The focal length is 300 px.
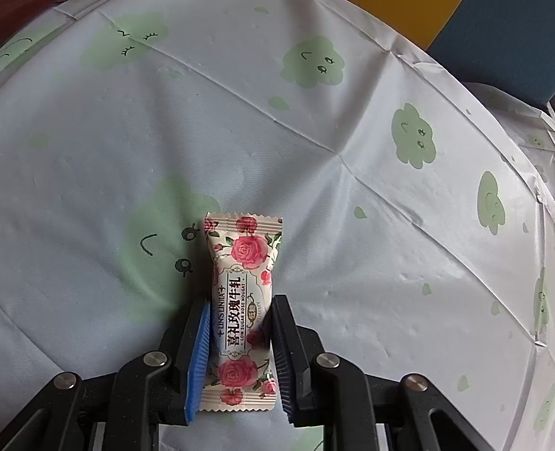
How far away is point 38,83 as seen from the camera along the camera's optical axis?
121 mm

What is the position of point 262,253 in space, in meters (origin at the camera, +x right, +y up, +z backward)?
(-0.006, -0.012, -0.122)

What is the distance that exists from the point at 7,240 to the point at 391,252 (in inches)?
7.87

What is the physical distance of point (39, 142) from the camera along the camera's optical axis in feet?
0.379

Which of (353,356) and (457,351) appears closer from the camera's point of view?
(353,356)

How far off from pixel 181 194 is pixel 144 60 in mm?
100

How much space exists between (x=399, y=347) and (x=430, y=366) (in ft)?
0.097

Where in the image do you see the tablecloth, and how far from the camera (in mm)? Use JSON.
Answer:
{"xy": [150, 128], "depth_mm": 139}

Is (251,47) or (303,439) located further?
(251,47)

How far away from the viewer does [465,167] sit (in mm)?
218

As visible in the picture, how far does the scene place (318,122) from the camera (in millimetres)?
176

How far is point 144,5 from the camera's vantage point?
164mm

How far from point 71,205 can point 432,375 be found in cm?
21.3

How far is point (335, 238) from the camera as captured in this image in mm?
152

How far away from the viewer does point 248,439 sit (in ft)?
0.341

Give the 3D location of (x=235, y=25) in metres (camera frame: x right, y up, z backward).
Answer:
(-0.028, 0.153, -0.190)

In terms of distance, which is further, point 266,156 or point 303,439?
point 266,156

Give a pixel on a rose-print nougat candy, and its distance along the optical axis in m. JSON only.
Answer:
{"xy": [242, 297], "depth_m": 0.112}

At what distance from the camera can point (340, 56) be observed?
213 mm
